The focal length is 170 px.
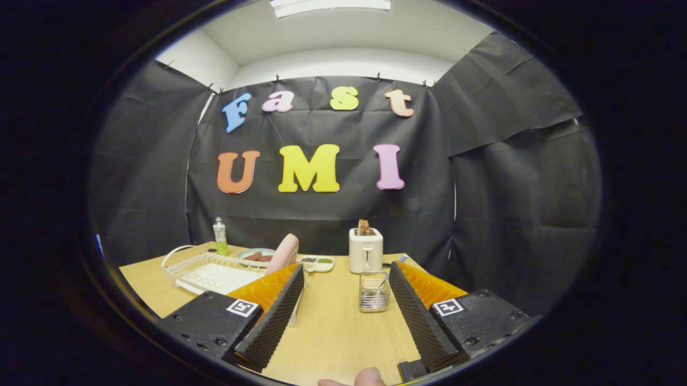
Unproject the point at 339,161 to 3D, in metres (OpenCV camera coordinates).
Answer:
(-0.051, -0.235, 0.963)

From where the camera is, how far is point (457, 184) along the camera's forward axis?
914mm

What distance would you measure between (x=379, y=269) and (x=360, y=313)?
29.4 centimetres

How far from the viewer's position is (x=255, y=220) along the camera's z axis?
87.7cm

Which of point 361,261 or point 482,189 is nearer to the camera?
point 361,261

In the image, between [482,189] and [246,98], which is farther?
[246,98]

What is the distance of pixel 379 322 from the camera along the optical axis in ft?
0.88

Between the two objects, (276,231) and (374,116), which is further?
(374,116)

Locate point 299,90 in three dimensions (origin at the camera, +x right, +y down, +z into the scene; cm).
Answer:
(-35.5, -88.3, 97.5)

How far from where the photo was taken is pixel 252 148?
0.91m

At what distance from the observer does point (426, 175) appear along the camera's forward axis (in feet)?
3.20

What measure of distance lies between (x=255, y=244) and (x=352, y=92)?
1.31 meters

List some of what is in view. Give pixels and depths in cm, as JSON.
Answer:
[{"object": "dish rack", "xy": [215, 273], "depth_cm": 39.6}, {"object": "plate", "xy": [246, 254], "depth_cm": 67.9}]

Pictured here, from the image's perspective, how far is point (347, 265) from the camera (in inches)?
26.80

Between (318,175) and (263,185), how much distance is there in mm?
324

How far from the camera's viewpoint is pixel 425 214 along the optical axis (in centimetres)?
96.4

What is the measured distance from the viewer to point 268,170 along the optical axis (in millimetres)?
915

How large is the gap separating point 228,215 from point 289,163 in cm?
52.1
